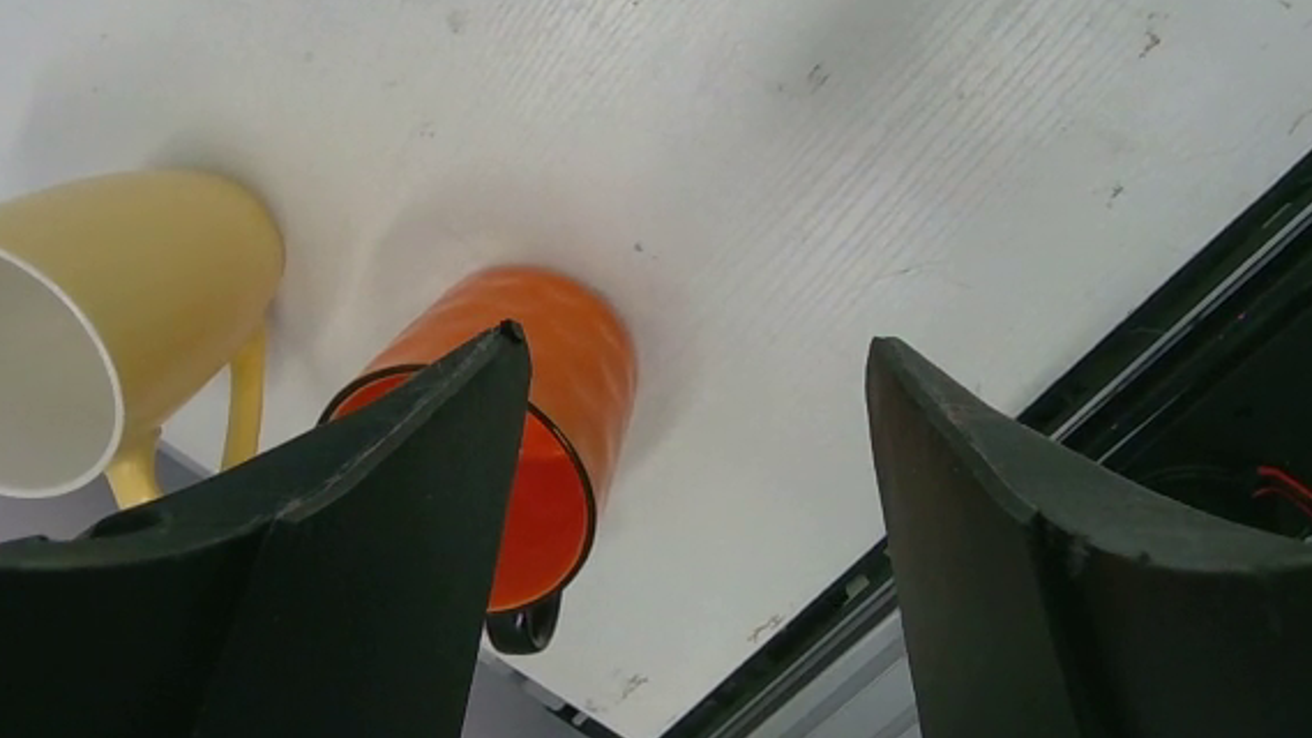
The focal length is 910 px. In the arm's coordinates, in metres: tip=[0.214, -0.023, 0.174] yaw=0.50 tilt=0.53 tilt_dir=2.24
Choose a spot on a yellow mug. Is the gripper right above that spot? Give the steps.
Yellow mug: pixel (134, 280)
Spot straight below the gripper: (762, 127)
Error right in the image: about -0.173 m
Error up in the image: about -0.031 m
Image right, in the arm's axes = (cos(yaw), sin(yaw)) = (cos(0.50), sin(0.50)) = (0.878, 0.479)
Image up, in the arm's axes = (-sin(yaw), cos(yaw)) = (-0.479, 0.878)
Move = error right * image right + error up * image up = -0.173 * (0.878, 0.479) + (-0.031) * (-0.479, 0.878) = (-0.137, -0.110) m
New position = tip + move = (0.214, -0.023) + (-0.137, -0.110) = (0.077, -0.133) m
Distance to move = sqrt((-0.137)^2 + (-0.110)^2) = 0.176 m
Lined up (within 0.02 m)? 0.176 >= 0.02, so no
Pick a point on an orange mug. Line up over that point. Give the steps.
Orange mug: pixel (584, 372)
Spot straight below the gripper: (762, 127)
Error right in the image: about -0.051 m
Error up in the image: about -0.068 m
Image right, in the arm's axes = (cos(yaw), sin(yaw)) = (cos(0.50), sin(0.50)) = (0.878, 0.479)
Image up, in the arm's axes = (-sin(yaw), cos(yaw)) = (-0.479, 0.878)
Move = error right * image right + error up * image up = -0.051 * (0.878, 0.479) + (-0.068) * (-0.479, 0.878) = (-0.012, -0.084) m
New position = tip + move = (0.214, -0.023) + (-0.012, -0.084) = (0.202, -0.107) m
Distance to move = sqrt((-0.012)^2 + (-0.084)^2) = 0.085 m
Lined up before the move (within 0.02 m)? 0.085 >= 0.02, so no
